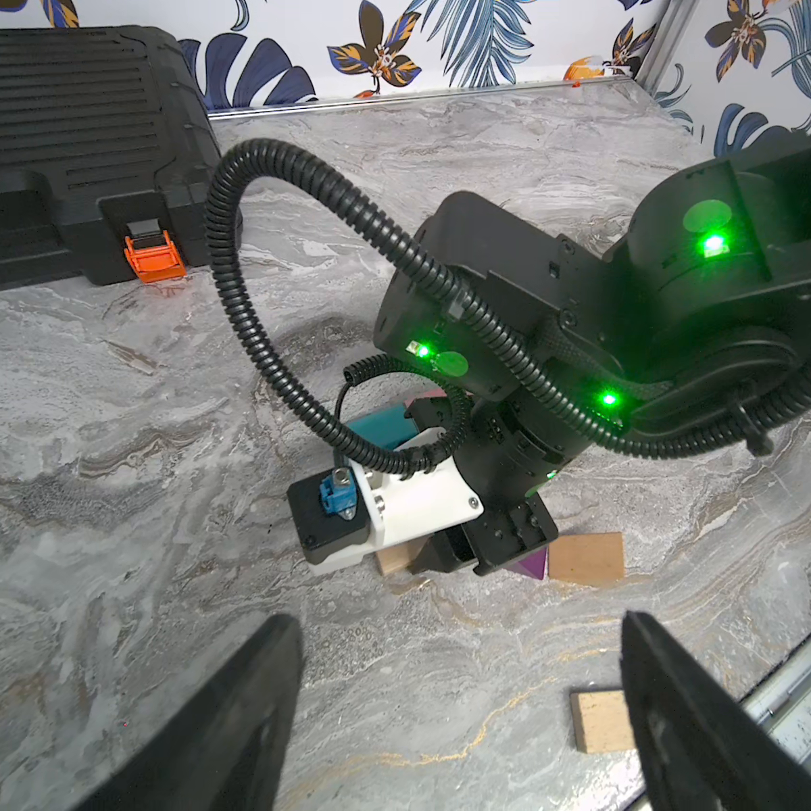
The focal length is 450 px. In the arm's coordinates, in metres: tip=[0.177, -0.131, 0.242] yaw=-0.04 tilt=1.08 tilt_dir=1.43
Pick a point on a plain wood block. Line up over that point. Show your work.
Plain wood block: pixel (601, 719)
Going straight down, the gripper lands at: (391, 688)
Offset right in the image ~ 0.137 m
Offset up in the image ~ -0.016 m
Image right, in the arm's axes = (cos(yaw), sin(yaw)) = (cos(-0.04), sin(-0.04)) = (0.999, -0.040)
Image up, in the arm's axes = (-sin(yaw), cos(yaw)) = (0.040, 0.999)
Move = offset right * image right + offset up * image up = 0.137 * (0.999, -0.040) + (-0.016) * (0.040, 0.999) = (0.136, -0.021) m
New position = tip + move = (0.177, -0.131) + (0.136, -0.021) = (0.313, -0.152) m
Distance to move = sqrt(0.136**2 + (-0.021)**2) = 0.138 m
Lined up before moving (within 0.02 m)? 0.138 >= 0.02, so no
